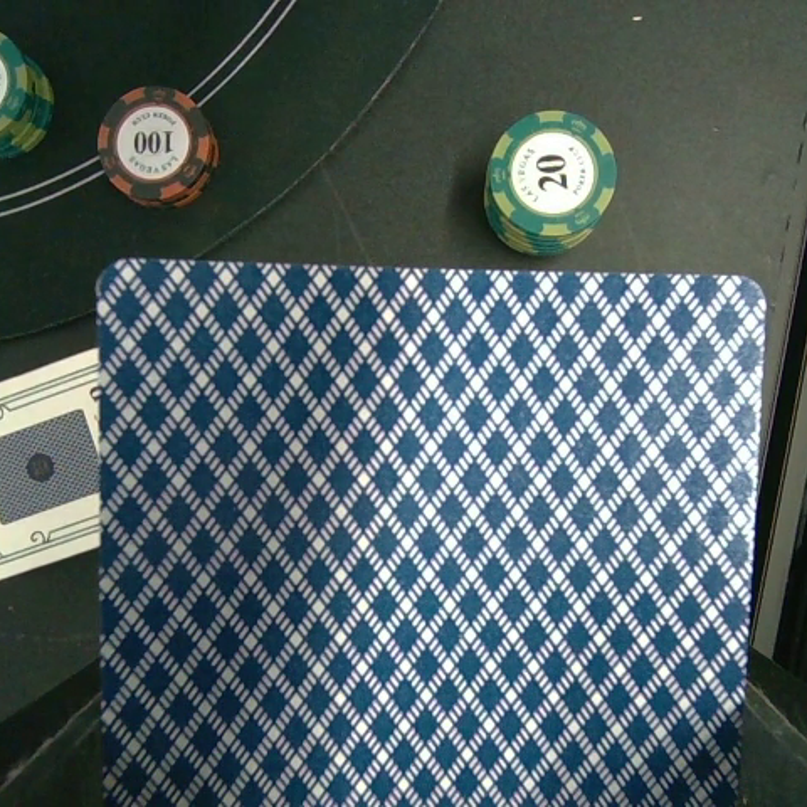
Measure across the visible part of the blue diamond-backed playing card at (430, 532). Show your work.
Real size ≈ 6.1 cm
Edge pixels: (103, 532), (752, 532)
Size in pixels = 752 - 103 = 649 px
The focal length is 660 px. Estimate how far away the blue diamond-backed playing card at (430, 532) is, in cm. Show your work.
Distance = focal length · real size / size in pixels = 660 · 6.1 / 649 = 6.2 cm
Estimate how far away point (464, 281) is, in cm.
6.1
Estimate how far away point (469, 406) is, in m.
0.062
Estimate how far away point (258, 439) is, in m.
0.061
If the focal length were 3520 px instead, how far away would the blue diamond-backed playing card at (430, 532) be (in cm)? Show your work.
Distance = focal length · real size / size in pixels = 3520 · 6.1 / 649 = 33.1 cm
